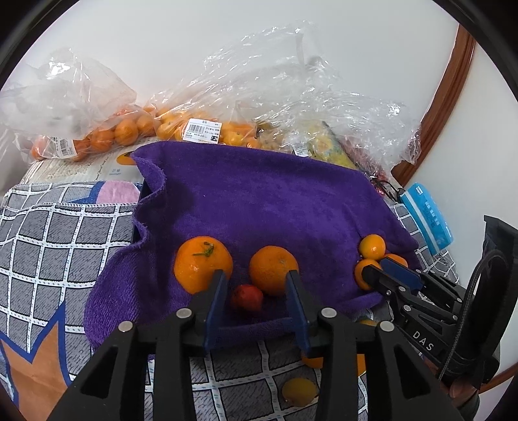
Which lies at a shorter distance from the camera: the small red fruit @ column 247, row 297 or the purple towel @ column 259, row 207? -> small red fruit
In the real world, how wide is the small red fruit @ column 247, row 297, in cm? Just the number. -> 2.3
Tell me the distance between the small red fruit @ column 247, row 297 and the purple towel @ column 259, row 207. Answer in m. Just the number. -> 0.114
